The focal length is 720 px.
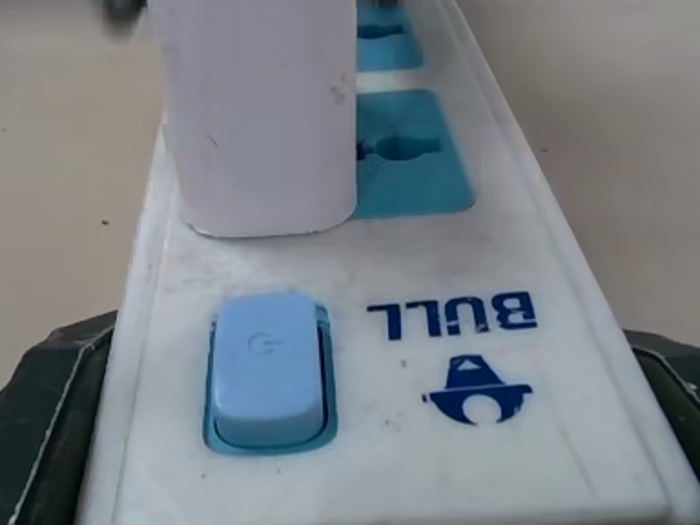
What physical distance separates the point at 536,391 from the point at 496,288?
14mm

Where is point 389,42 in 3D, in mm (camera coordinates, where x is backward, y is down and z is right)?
(-131, -40, 7)

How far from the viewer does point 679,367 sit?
0.250 feet

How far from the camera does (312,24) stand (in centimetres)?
7.5

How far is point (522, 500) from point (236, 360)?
29mm

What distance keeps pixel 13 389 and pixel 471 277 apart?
0.050 meters

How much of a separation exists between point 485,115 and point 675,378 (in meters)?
0.052

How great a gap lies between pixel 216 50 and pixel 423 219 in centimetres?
3.3

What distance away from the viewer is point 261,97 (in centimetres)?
7.9

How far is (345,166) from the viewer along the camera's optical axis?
87mm

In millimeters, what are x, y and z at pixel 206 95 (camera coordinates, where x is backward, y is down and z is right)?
(-78, -18, -16)

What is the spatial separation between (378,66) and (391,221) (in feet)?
0.143

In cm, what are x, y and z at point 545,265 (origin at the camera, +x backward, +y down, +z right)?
(-8.5, 0.0, 2.3)

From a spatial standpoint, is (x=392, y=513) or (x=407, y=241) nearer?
(x=392, y=513)

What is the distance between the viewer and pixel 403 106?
0.112 meters

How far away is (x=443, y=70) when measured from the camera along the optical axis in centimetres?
12.4

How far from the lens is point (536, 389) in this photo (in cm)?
7.1

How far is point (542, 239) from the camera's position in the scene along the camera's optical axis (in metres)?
0.088

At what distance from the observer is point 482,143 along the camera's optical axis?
105 mm

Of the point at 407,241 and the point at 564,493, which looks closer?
the point at 564,493

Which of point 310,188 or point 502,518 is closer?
point 502,518
